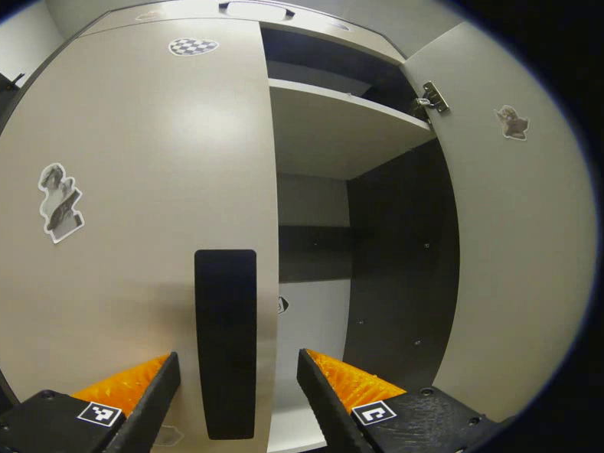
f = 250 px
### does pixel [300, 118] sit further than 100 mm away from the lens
yes

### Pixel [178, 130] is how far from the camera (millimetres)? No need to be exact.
131 mm

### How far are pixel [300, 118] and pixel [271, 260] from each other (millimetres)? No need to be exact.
206 mm

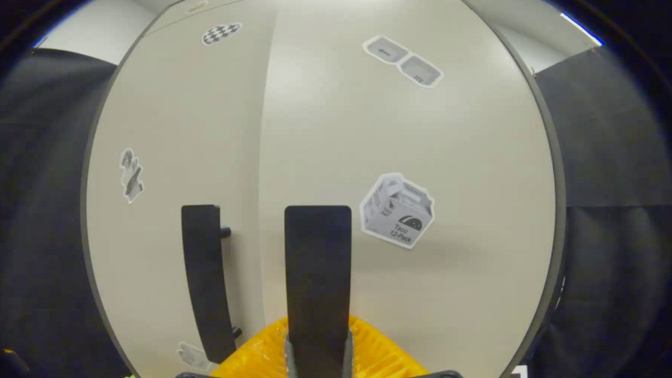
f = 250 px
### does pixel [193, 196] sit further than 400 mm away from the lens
no

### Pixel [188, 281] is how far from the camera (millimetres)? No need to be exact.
127 mm

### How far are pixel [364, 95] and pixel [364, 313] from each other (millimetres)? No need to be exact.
169 mm

